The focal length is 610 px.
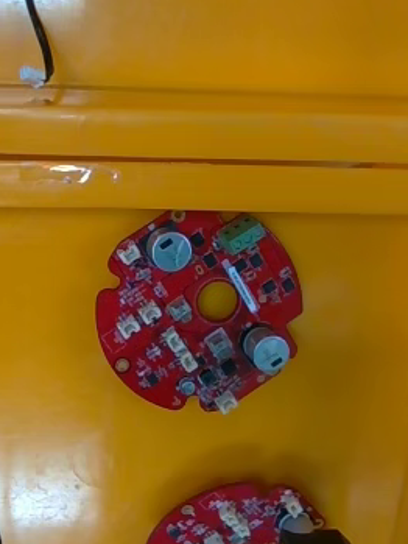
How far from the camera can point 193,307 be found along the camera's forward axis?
26.6 cm

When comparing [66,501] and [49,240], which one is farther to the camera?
[66,501]

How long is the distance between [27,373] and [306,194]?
15.4 cm

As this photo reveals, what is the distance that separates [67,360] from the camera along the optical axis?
0.277 metres

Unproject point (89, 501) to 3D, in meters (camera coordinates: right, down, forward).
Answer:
(-0.057, 0.114, 0.302)

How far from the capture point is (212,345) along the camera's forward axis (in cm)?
27.3

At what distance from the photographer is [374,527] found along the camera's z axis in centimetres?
32.6

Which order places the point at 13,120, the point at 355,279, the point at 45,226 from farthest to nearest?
the point at 355,279
the point at 45,226
the point at 13,120

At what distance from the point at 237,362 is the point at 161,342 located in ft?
0.121

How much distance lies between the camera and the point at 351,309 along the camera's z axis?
286 mm

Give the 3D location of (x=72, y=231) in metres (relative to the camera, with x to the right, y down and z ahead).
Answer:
(-0.056, -0.017, 0.259)

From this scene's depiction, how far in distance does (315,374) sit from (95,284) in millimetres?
112

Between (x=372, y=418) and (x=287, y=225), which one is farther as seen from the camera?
(x=372, y=418)

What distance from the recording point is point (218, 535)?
0.298 meters

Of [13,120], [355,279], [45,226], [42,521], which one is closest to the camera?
[13,120]

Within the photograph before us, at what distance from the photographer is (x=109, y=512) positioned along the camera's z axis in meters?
0.305

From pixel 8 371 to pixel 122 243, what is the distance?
8.3 centimetres

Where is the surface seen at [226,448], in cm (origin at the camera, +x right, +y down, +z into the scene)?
(1.1, 8.6, 30.1)

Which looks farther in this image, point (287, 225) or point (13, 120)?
point (287, 225)

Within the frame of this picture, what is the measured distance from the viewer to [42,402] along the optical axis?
282mm

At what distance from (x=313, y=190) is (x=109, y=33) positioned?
0.348 feet

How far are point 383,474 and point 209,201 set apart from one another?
0.192 m

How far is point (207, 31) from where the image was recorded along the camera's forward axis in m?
0.243
